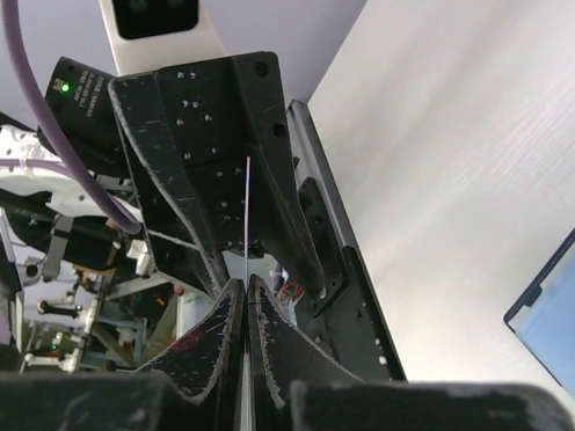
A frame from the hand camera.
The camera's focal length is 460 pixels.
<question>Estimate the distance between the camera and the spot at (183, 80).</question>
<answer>21.5 cm.</answer>
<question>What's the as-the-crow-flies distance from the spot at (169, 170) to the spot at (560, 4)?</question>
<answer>32.4 cm.</answer>
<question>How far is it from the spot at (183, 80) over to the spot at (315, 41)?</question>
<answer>56.1 cm.</answer>
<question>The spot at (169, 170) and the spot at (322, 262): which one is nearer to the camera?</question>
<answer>The spot at (169, 170).</answer>
